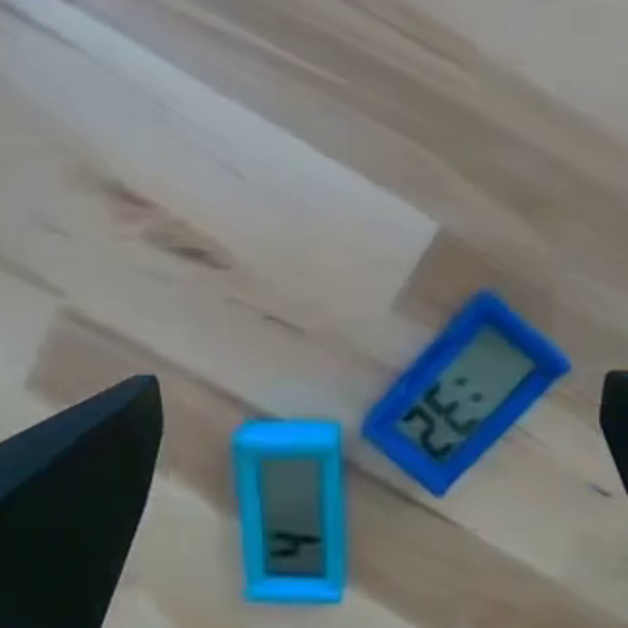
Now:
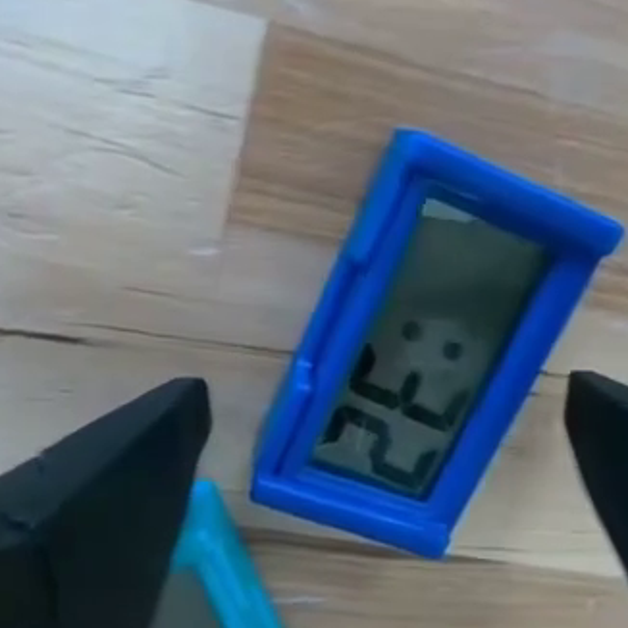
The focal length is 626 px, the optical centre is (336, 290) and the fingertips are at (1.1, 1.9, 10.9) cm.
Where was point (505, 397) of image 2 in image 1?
[494, 430]
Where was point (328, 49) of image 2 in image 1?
[463, 247]
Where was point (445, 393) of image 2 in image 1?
[467, 417]
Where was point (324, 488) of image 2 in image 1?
[397, 442]
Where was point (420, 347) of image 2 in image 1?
[462, 391]
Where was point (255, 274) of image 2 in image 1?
[395, 333]
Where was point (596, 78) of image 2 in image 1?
[584, 294]
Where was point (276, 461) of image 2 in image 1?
[376, 422]
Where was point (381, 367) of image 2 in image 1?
[441, 394]
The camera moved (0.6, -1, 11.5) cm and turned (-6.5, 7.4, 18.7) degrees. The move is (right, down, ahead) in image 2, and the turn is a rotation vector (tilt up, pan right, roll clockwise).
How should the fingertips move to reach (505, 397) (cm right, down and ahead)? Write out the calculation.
Match in image 1: (494, 430)
Lens distortion: small
Without the rotation = (494, 430) rotated by (6.5, -7.4, -18.7) degrees = (433, 313)
Shift in y = 313 - 397 = -84 px
Pixels from centre = 313 - 290 = 23 px
Depth = (focal length * move down - pixels from centre * move ahead) / shift = (626 * (-1) - 23 * 11.5) / (-84) = (-626 - 264.5) / (-84) = -890.5 / (-84) = 10.6 cm
Right of the camera = (x - centre x) * depth / focal length = (505 - 336) * 10.6 / 626 = 2.9 cm
Down from the camera = (y - centre y) * depth / focal length = (397 - 290) * 10.6 / 626 = 1.8 cm
Offset = (right, down, depth) - fingertips = (2.9, 1.8, 10.6) - (1.1, 1.9, 10.9) = (1.8, -0.1, -0.3) cm
Between the fingers? yes
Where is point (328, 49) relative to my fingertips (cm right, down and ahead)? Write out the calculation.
Match in image 1: (463, 247)
Lens distortion: small
Without the rotation = (463, 247) rotated by (6.5, -7.4, -18.7) degrees = (351, 151)
Shift in y = 151 - 49 = 102 px
Pixels from centre = 151 - 290 = -139 px
Depth = (focal length * move down - pixels from centre * move ahead) / shift = (626 * (-1) - (-139) * 11.5) / 102 = (-626 - (-1598.5)) / 102 = 972.5 / 102 = 9.5 cm
Right of the camera = (x - centre x) * depth / focal length = (328 - 336) * 9.5 / 626 = -0.1 cm
Down from the camera = (y - centre y) * depth / focal length = (49 - 290) * 9.5 / 626 = -3.7 cm
Offset = (right, down, depth) - fingertips = (-0.1, -3.7, 9.5) - (1.1, 1.9, 10.9) = (-1.2, -5.6, -1.4) cm
Between the fingers? no
